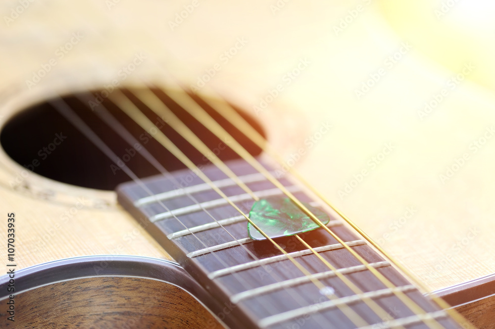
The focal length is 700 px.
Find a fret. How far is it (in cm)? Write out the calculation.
Location: (300, 281)
Endpoints: (230, 297), (387, 261)
Size in pixels = √((387 − 230)² + (297 − 261)²) = 161 px
Actual size ≈ 5.1 cm
Depth = focal length × actual size ÷ size in pixels = 700 × 5.1 ÷ 161 = 22.2 cm
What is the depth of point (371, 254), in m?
0.24
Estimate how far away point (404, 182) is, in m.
0.29
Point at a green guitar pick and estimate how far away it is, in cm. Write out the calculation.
Location: (282, 218)
Endpoints: (250, 219), (328, 217)
Size in pixels = √((328 − 250)² + (219 − 217)²) = 78 px
Actual size ≈ 2.8 cm
Depth = focal length × actual size ÷ size in pixels = 700 × 2.8 ÷ 78 = 25.1 cm
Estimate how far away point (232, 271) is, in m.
0.23
